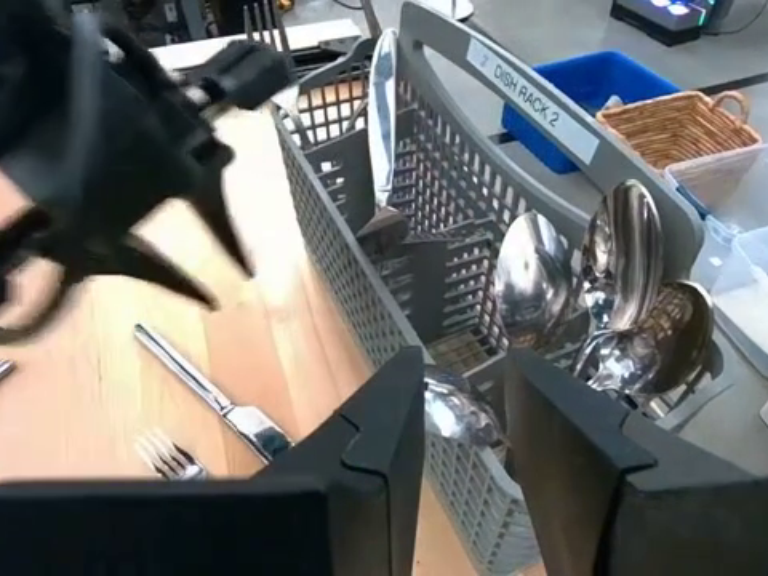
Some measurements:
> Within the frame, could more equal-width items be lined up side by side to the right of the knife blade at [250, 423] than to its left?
yes
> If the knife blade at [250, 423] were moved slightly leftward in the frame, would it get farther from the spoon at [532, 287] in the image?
yes
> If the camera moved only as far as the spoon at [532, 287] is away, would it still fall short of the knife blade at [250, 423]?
yes
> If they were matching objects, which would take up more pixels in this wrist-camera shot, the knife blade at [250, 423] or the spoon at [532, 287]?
the spoon
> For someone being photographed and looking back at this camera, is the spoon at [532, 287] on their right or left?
left
